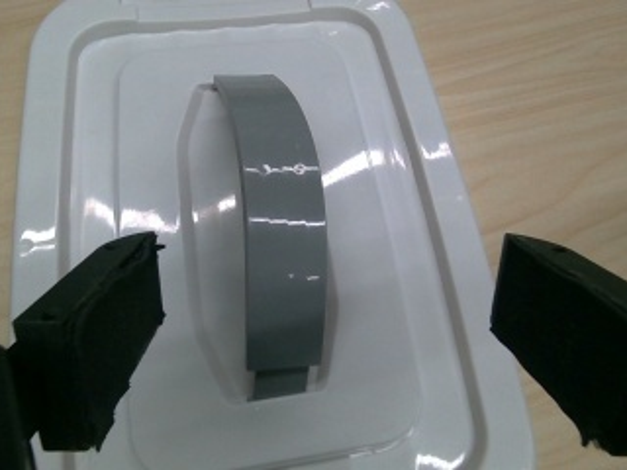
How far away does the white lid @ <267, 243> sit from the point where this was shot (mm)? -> 121 millimetres
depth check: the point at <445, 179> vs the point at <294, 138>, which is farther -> The point at <445, 179>
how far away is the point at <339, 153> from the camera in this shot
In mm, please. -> 182 millimetres
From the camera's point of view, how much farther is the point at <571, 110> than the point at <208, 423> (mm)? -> 72 millimetres
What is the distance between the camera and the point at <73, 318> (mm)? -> 63 millimetres
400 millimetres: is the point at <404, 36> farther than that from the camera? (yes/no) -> No
